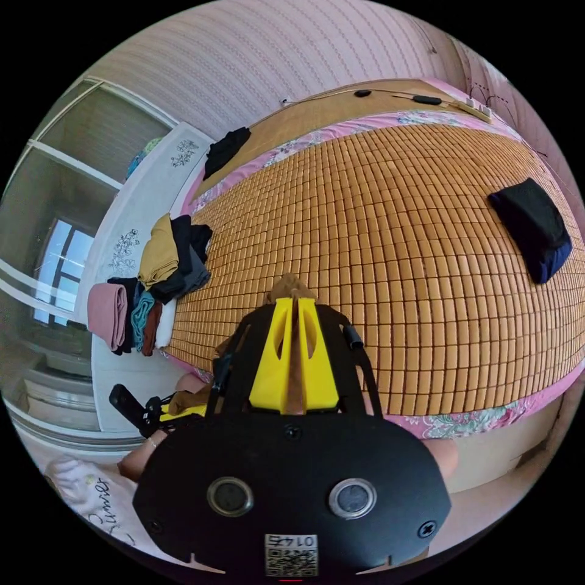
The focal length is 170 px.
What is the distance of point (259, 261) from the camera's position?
0.527 m

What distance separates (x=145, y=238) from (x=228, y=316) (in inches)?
44.22

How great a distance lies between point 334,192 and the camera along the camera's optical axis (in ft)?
1.500

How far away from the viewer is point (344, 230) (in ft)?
1.345

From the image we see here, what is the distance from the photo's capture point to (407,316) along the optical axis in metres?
0.288

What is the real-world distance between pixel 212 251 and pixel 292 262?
17.35 inches

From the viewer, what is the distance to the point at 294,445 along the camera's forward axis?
41 mm

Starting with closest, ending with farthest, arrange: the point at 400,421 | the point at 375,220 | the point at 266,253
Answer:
the point at 400,421, the point at 375,220, the point at 266,253

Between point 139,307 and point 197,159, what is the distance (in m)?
1.495

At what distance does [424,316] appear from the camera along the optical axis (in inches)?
10.62

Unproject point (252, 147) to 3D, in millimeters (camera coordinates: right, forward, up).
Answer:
(-278, 885, 1024)

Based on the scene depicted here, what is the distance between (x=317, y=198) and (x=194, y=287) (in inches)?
23.77

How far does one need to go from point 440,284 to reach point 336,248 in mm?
253

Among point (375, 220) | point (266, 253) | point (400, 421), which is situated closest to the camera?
point (400, 421)

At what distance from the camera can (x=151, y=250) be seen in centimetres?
63.2

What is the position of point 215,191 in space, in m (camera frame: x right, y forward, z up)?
(-0.509, 0.928, 0.694)

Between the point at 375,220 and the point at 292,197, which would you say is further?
the point at 292,197

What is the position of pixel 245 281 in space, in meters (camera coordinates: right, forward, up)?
(-0.154, 0.536, 0.052)

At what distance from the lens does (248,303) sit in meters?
0.503

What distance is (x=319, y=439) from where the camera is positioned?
42mm

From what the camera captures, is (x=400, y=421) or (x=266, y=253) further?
(x=266, y=253)

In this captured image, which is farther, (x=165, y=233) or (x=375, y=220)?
(x=165, y=233)

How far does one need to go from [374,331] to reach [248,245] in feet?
1.585
